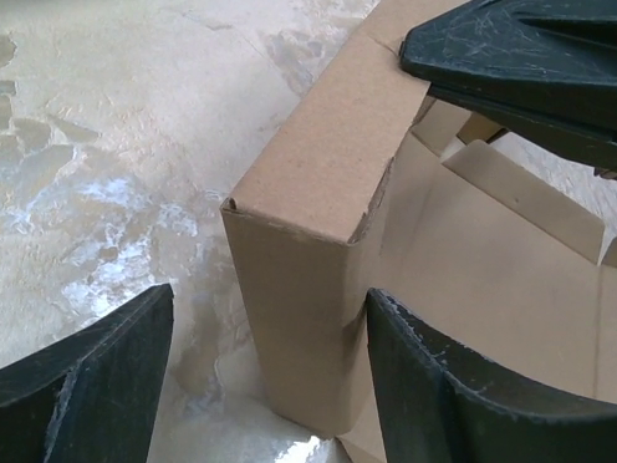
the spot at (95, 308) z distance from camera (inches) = 8
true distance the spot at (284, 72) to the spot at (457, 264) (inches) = 6
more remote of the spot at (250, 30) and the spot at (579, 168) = spot at (579, 168)
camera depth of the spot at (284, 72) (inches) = 12
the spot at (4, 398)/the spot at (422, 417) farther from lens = spot at (422, 417)
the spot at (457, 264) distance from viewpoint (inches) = 12
